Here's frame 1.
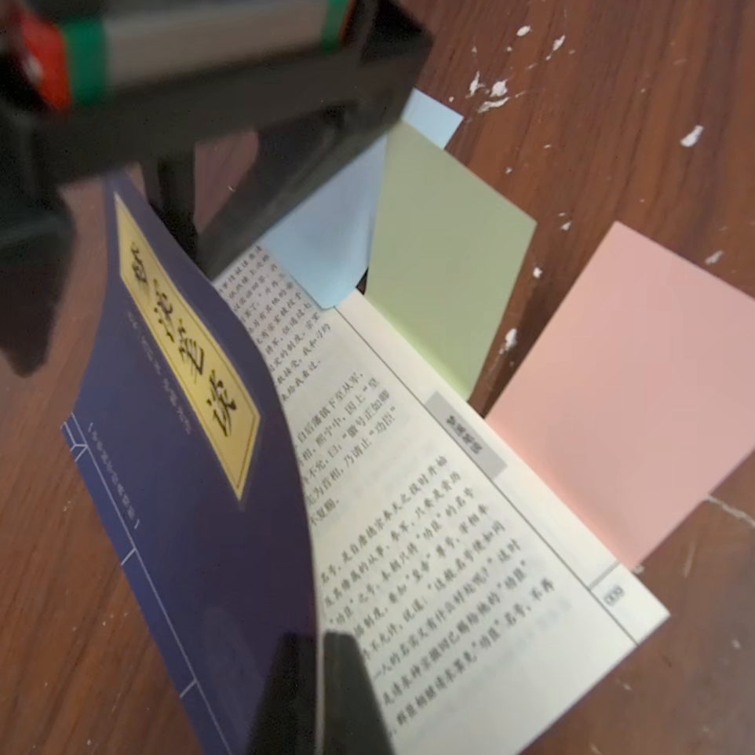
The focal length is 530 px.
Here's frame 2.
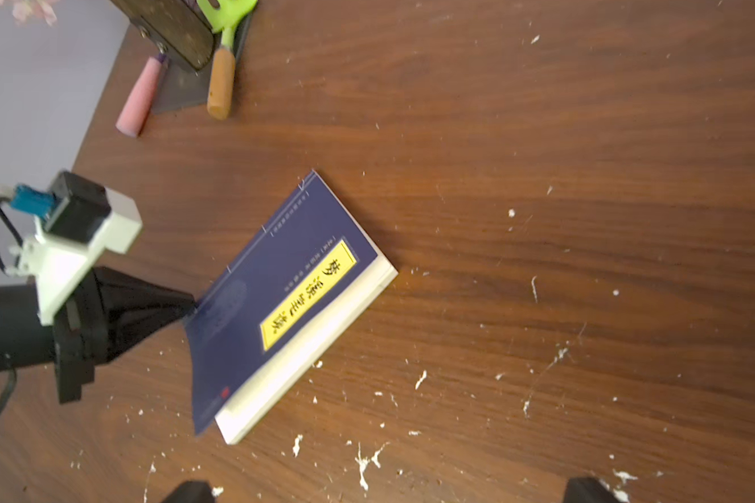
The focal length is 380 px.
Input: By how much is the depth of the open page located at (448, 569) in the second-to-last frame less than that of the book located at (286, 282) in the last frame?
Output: 17.6 cm
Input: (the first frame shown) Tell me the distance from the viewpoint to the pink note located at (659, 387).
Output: 14.6 cm
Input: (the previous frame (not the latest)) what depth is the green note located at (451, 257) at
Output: 18.0 cm
